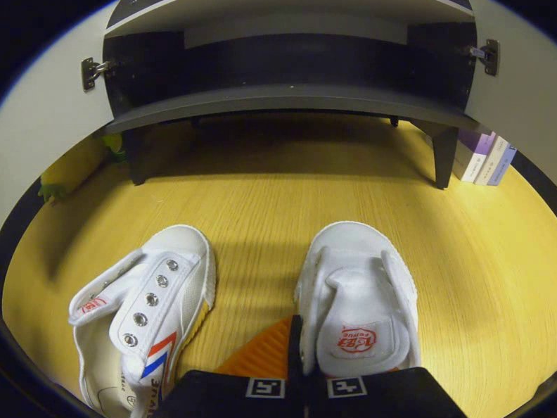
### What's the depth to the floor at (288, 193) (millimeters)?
278 mm

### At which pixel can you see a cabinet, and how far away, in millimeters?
(288, 101), 197 mm

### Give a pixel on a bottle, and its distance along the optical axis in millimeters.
No bottle in view

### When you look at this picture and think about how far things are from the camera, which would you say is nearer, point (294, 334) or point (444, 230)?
Point (294, 334)

